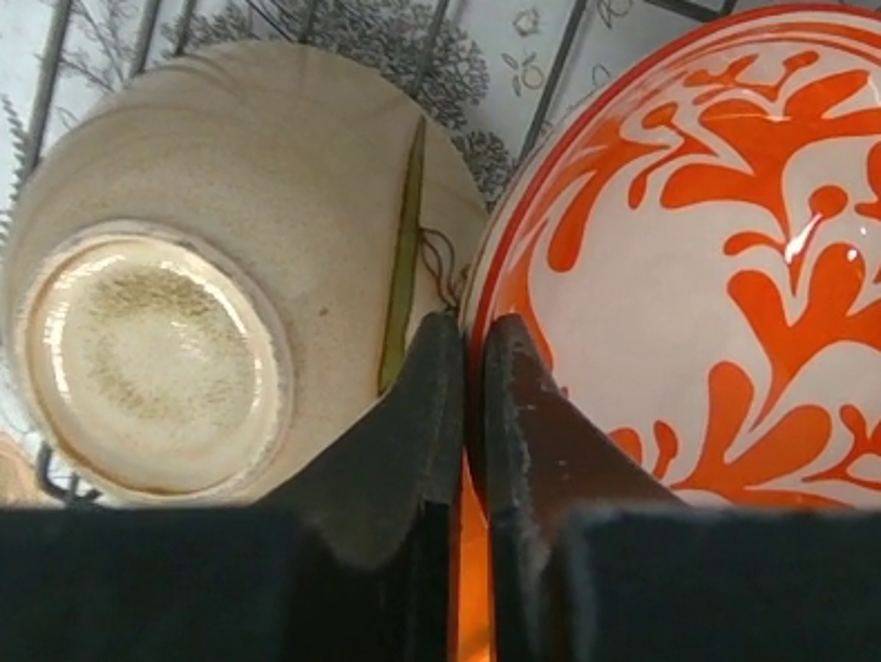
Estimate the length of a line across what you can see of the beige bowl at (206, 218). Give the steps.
Real size ≈ 10.5 cm
Opposite edges: (48, 440), (398, 90)
Size in the image = √((398 - 48)² + (440 - 90)²) = 495 px
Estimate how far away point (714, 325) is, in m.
0.16
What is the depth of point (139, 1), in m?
0.27
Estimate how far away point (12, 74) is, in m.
0.28
